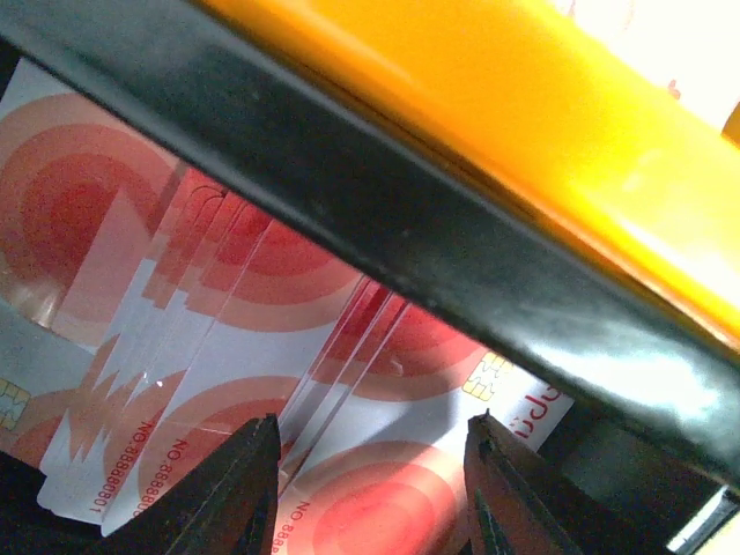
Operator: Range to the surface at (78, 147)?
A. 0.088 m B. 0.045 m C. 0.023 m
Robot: A
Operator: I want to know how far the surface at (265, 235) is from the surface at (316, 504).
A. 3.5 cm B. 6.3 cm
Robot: B
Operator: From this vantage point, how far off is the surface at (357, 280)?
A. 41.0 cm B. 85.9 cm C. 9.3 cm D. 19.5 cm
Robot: C
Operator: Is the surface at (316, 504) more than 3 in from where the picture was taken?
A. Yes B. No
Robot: A
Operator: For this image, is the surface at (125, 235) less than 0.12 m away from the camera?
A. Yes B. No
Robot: A
